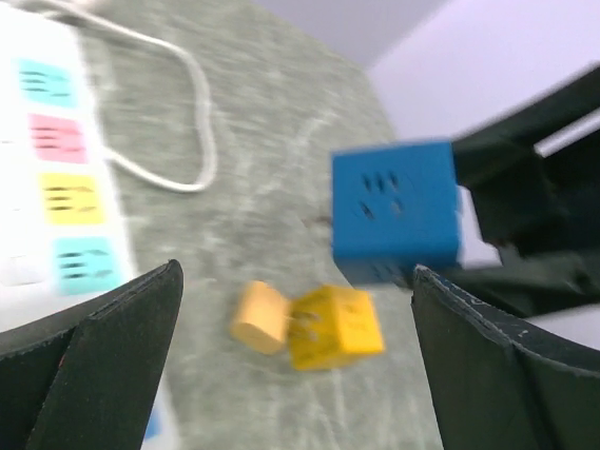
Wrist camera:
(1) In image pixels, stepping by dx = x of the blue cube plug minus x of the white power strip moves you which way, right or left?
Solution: Right
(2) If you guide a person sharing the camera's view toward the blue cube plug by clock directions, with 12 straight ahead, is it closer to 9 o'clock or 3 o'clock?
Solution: 3 o'clock
